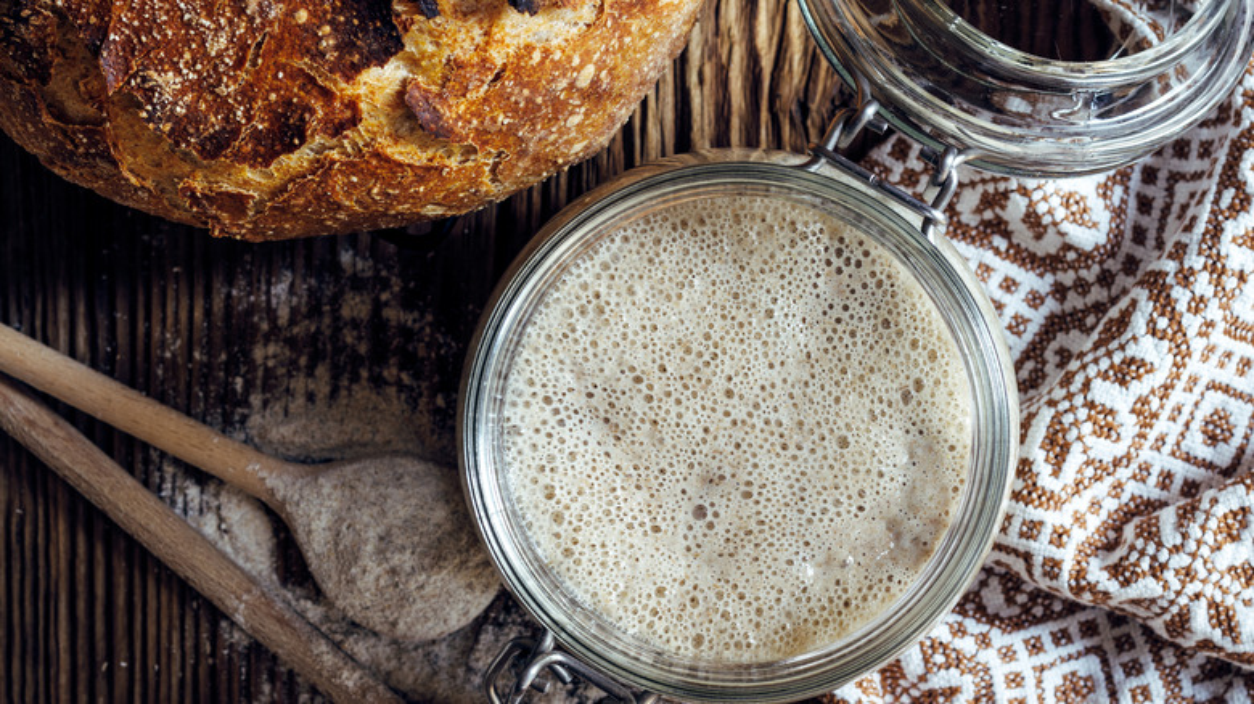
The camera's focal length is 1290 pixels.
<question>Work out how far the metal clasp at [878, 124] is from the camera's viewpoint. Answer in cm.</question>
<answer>24.5</answer>
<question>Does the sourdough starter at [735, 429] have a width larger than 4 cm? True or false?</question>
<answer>True.</answer>
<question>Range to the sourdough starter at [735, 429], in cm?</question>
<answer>23.7</answer>
